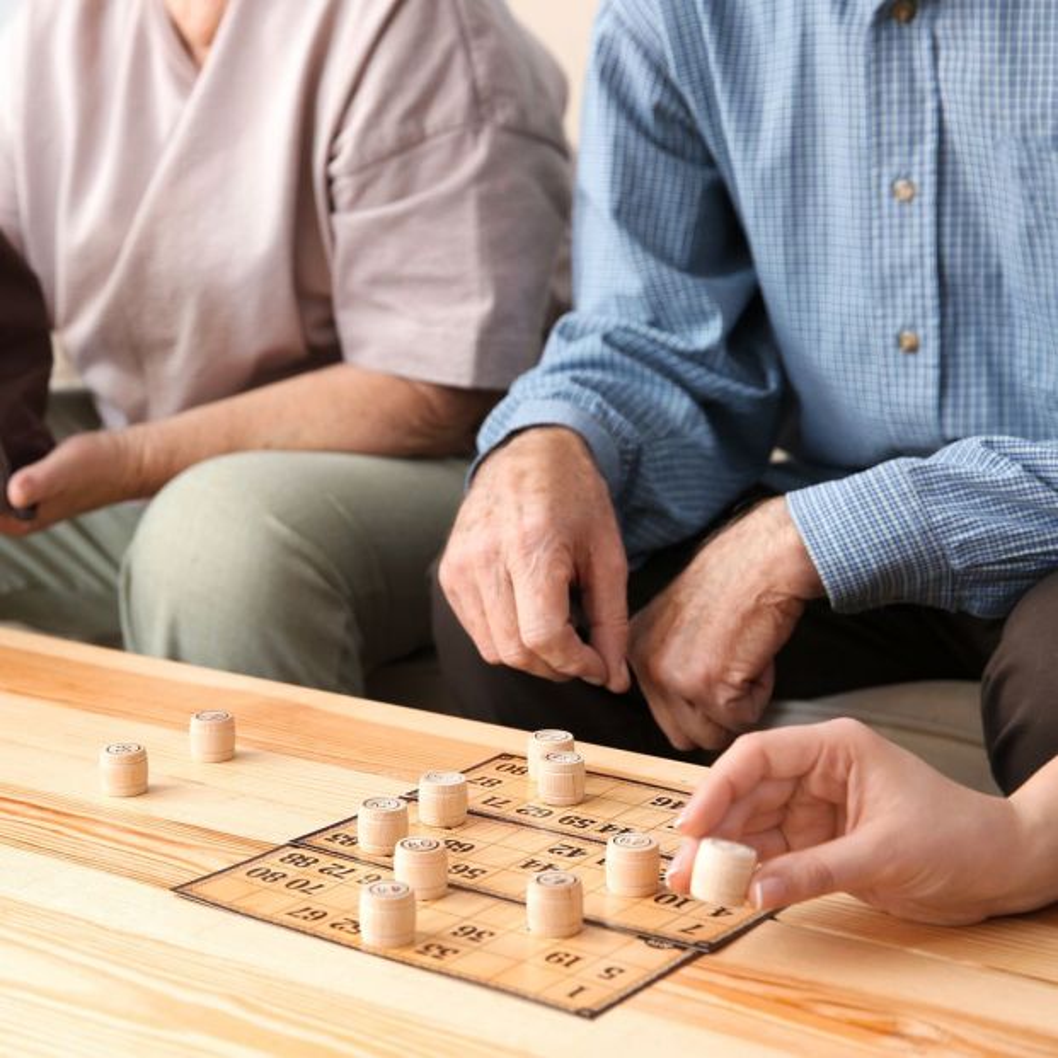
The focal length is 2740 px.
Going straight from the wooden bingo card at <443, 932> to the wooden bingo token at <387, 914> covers 1.1 in.
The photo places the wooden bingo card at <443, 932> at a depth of 39.8 in.
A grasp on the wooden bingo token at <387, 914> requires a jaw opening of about 0.8 in.
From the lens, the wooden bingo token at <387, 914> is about 39.2 in away.
